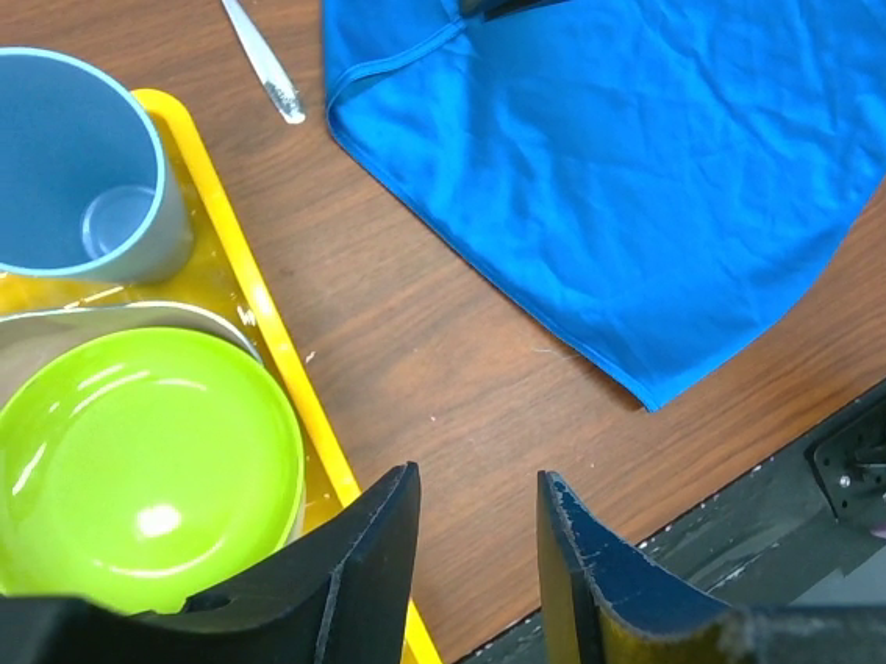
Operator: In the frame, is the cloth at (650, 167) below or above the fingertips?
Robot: In the frame, the cloth at (650, 167) is above the fingertips.
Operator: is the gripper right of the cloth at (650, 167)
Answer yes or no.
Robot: No
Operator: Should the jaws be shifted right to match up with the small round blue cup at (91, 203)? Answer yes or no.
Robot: No
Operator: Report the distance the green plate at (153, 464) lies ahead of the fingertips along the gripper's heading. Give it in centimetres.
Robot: The green plate at (153, 464) is 9 cm ahead.
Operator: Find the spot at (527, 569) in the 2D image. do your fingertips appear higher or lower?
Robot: In the 2D image, the fingertips appear higher than the spot at (527, 569).
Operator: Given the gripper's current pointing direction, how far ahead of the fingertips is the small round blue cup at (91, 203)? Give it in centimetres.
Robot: Something like 22 cm.
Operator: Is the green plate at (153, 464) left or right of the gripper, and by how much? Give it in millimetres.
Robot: Just about 172 mm left.
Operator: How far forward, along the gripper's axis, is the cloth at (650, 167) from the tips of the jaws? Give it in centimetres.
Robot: 34 cm forward.
